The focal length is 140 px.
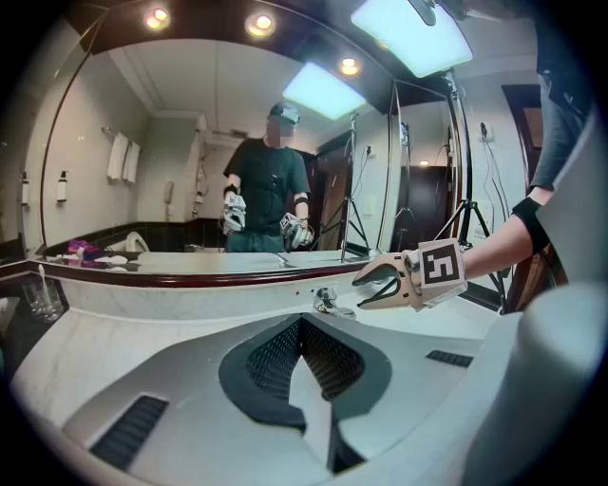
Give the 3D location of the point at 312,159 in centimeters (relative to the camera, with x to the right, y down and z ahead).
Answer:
(15.1, -113.8, 184.5)

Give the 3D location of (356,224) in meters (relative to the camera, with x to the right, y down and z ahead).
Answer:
(0.381, -0.114, 0.946)

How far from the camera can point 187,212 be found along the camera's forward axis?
1.413m

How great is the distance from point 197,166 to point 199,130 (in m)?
0.458

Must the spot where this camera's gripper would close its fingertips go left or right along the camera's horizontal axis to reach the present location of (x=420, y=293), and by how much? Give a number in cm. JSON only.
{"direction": "right", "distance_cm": 17.6}

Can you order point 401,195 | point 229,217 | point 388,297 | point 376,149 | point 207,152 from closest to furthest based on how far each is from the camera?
point 388,297
point 229,217
point 401,195
point 376,149
point 207,152

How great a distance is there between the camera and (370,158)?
982 mm

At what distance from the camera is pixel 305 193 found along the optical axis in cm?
93.8

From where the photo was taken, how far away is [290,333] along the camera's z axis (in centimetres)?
8.9

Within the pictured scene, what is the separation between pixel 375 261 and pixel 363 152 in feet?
3.721

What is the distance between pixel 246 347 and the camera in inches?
2.38

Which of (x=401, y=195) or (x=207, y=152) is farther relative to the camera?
(x=207, y=152)

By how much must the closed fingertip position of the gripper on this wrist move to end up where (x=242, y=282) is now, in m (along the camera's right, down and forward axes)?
(-0.151, 0.048, 0.219)

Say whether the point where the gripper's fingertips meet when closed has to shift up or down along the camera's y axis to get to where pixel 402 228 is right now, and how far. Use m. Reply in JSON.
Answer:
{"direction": "up", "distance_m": 0.136}

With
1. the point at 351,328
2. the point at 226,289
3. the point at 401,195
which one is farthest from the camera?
the point at 401,195

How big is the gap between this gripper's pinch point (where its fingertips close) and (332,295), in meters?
0.254

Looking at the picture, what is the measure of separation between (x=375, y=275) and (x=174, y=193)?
1.867 meters

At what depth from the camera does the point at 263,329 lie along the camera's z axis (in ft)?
0.268

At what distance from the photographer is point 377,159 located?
3.078 feet

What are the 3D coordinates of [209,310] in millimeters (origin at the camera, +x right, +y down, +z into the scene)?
(-231, 177, 305)

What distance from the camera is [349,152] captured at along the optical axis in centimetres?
82.5

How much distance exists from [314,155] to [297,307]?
203.2 cm

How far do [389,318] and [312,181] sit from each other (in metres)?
1.851

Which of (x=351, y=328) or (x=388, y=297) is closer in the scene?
(x=351, y=328)

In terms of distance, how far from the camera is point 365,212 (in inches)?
41.16

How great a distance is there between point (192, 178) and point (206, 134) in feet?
1.946

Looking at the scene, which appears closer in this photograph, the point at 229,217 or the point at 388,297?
the point at 388,297
